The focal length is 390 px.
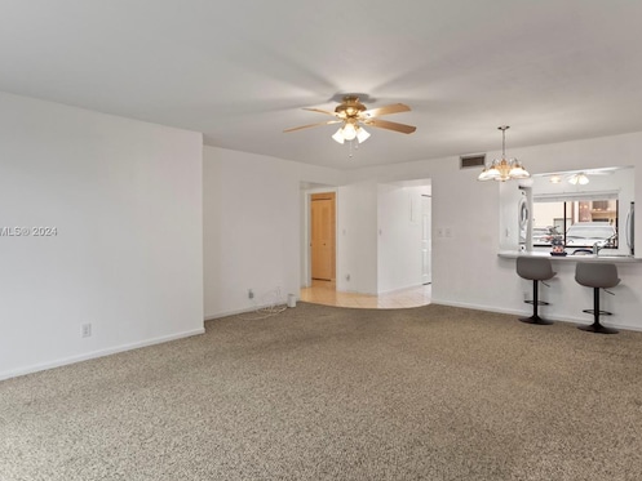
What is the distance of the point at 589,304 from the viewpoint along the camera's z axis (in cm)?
555

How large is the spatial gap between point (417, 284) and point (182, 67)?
7196 mm

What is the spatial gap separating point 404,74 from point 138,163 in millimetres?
2989

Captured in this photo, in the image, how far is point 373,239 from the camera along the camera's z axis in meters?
7.65

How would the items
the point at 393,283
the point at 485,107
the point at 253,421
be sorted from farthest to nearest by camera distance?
the point at 393,283
the point at 485,107
the point at 253,421

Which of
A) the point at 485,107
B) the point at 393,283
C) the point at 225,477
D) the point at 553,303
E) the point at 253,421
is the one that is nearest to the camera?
the point at 225,477

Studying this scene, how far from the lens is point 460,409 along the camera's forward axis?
2.87 metres

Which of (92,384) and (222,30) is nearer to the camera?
(222,30)

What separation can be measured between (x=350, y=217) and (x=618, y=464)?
19.9 ft

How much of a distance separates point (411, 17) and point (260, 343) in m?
3.52

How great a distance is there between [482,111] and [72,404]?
4469 millimetres

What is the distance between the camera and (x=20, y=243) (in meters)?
3.43

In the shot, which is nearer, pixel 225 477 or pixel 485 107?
pixel 225 477

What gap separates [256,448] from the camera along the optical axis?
234cm

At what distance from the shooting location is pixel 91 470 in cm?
210

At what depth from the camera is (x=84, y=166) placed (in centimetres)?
383

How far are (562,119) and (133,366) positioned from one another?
16.9 feet

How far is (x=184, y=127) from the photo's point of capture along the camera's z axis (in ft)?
14.9

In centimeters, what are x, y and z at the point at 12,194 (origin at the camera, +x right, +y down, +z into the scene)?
(-276, -42, 337)

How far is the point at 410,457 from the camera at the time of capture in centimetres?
226

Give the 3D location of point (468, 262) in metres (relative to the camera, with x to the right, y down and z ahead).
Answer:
(2.40, 0.35, 6.52)

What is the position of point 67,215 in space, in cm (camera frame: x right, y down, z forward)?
(-248, -24, 373)

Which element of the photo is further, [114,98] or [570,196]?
[570,196]
